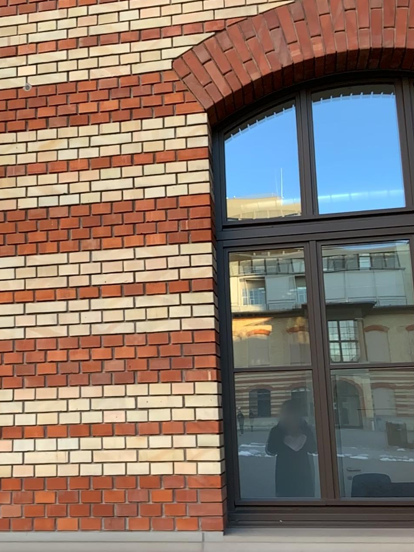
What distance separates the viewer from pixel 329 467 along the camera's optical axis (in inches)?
150

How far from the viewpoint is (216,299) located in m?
3.84

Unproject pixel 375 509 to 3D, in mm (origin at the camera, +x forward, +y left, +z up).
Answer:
(3666, -883, -1230)

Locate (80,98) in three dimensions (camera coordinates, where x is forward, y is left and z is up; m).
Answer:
(4.16, 0.77, 1.08)

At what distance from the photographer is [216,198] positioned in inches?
161

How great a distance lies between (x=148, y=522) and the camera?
11.9ft

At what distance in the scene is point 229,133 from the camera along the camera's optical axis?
4.24 metres

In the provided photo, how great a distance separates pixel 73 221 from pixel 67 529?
1.72 metres

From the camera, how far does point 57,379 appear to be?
3846mm

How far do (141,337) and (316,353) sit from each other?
100cm

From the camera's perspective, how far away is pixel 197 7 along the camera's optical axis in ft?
13.7

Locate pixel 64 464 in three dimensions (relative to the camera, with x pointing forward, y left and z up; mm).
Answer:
(3748, 787, -1040)

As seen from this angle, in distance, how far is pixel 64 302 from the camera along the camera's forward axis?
393 cm

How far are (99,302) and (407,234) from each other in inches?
70.6

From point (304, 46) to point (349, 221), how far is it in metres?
1.04

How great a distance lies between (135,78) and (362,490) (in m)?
2.70

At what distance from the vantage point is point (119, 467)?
3705 mm

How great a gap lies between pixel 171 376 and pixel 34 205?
1315 mm
